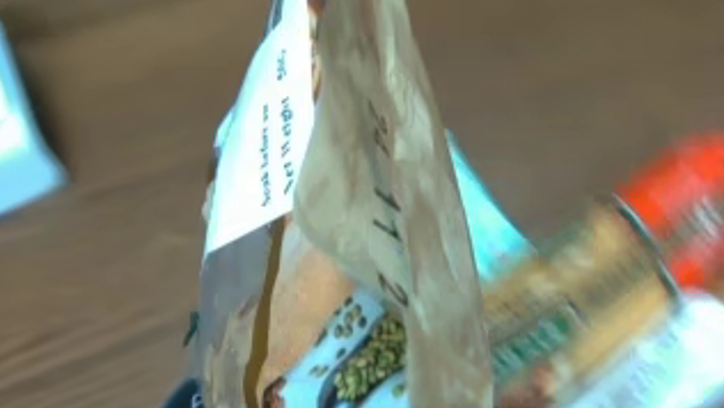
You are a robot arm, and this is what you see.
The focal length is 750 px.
The camera's distance to pixel 571,340 comes out to 374 millimeters.
The camera's distance to pixel 161,306 comes out to 473 millimeters.
The camera's distance to pixel 425,37 comes out to 530 millimeters.
The camera's distance to pixel 312,207 comes out to 77 millimeters.
